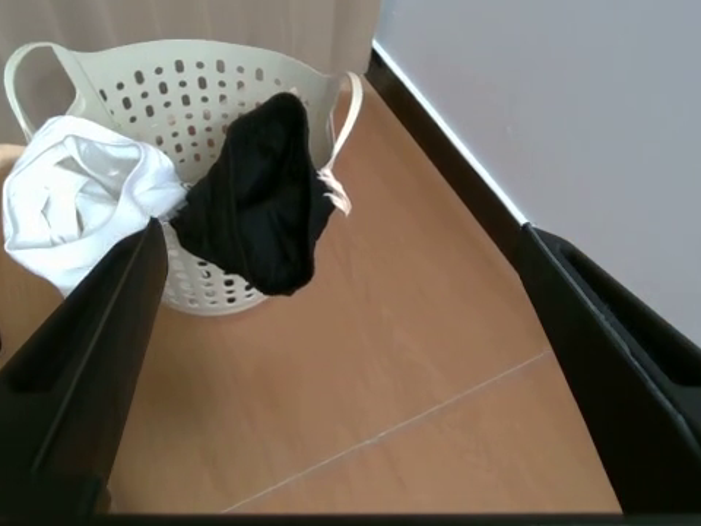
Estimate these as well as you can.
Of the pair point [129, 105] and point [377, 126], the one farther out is point [377, 126].
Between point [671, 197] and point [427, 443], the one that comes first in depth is point [671, 197].
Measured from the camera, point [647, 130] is 67.5 centimetres away.
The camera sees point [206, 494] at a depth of 69.9 centimetres.
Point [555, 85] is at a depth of 77.6 centimetres.
